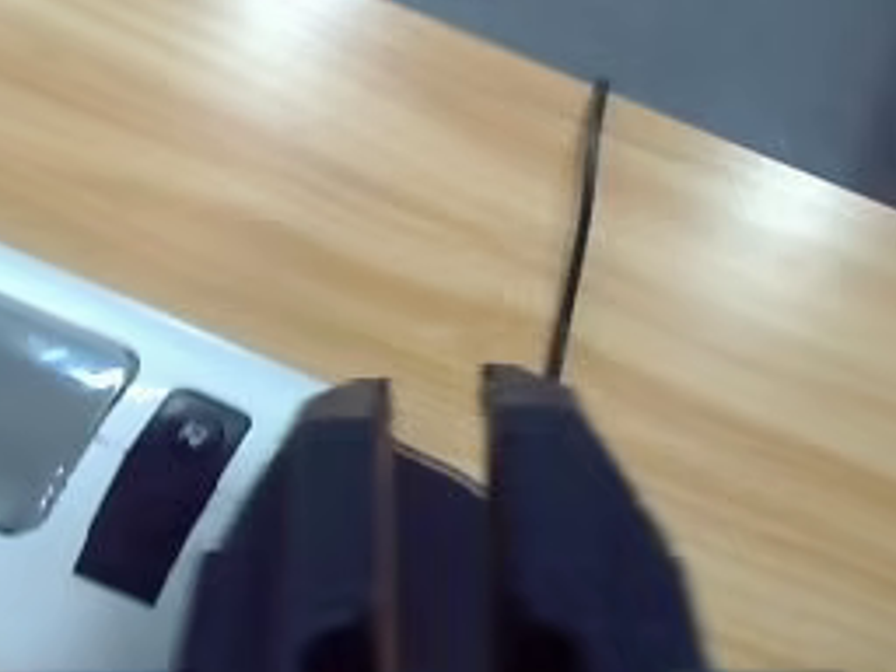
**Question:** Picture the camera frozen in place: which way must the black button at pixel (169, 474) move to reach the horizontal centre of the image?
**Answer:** right

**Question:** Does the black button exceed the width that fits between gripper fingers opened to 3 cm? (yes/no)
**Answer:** no

